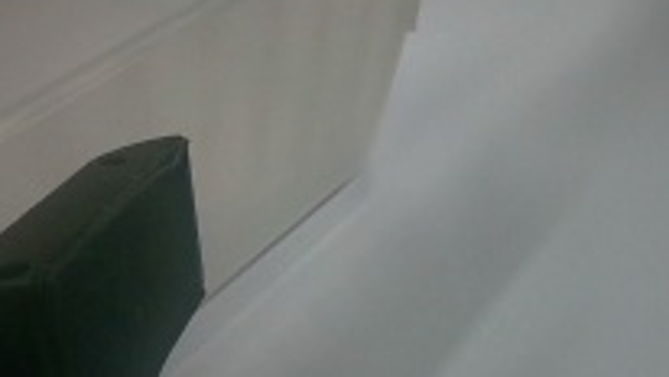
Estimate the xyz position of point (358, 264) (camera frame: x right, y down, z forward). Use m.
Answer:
(0.007, 0.021, 0.193)

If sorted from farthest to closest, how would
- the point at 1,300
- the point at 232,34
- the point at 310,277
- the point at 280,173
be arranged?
the point at 310,277 → the point at 280,173 → the point at 232,34 → the point at 1,300

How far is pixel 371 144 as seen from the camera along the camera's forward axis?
0.222 metres

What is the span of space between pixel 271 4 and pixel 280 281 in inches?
3.42

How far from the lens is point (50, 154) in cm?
9.6

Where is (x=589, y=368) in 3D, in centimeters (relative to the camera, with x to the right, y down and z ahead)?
(6.6, 4.7, 17.5)

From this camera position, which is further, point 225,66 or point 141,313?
point 225,66

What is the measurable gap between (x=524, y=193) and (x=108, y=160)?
0.486ft

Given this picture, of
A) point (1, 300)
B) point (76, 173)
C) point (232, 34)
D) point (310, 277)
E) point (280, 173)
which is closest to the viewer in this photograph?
point (1, 300)

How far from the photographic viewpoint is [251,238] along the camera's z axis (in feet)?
0.582

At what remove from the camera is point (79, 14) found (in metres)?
0.175

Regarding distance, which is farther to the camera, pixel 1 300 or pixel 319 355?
pixel 319 355

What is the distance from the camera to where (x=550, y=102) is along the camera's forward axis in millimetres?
243

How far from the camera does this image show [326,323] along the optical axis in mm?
180

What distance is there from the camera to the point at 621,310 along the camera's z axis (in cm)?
18.7

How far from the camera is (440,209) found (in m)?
0.208

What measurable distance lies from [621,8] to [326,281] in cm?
19.0

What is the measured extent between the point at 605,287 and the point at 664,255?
0.083ft

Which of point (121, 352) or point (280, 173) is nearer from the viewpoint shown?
point (121, 352)

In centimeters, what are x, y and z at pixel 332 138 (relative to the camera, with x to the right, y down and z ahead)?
(0.0, -1.3, 17.9)

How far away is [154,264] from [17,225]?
16 millimetres

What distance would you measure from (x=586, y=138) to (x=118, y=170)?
18.1cm

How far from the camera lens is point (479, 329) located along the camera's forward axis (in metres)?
0.181
